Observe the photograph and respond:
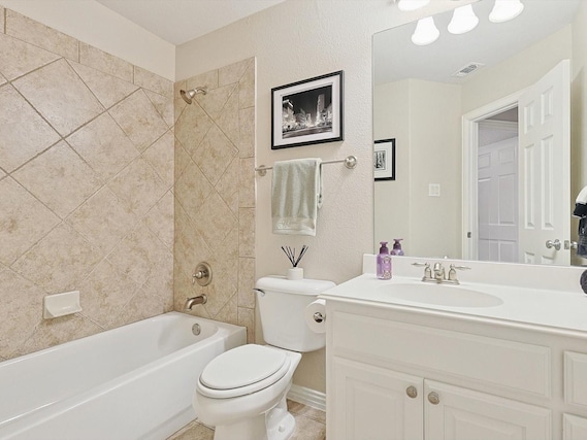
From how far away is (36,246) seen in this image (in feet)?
5.63

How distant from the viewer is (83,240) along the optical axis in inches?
75.1

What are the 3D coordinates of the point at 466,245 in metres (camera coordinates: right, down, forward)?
(0.80, 0.12, 1.45)

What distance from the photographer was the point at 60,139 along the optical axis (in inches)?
70.9

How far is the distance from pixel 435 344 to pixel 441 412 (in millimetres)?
219

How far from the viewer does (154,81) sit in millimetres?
2299

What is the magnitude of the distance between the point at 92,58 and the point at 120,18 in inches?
15.0

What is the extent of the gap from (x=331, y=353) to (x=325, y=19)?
1731 millimetres

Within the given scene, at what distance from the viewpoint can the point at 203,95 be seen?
226cm

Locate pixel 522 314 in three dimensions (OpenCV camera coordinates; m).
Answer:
(0.69, 0.29, 0.95)

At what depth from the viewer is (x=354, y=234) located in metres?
1.70

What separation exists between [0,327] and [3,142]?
92 cm

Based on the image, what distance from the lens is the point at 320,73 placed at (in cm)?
179

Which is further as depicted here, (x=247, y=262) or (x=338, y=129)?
(x=247, y=262)

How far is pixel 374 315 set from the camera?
1112 millimetres

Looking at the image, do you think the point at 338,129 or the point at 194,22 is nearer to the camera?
the point at 338,129

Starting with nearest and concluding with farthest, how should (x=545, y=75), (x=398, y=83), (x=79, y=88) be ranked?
(x=545, y=75) → (x=398, y=83) → (x=79, y=88)

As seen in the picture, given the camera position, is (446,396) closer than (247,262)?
Yes

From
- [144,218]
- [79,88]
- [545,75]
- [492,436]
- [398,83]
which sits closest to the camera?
[492,436]

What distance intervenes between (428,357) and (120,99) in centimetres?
226

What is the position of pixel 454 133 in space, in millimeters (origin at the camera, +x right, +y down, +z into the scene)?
(757, -407, 1473)

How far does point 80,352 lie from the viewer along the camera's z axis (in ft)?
5.93

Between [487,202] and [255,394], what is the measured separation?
1.28 m
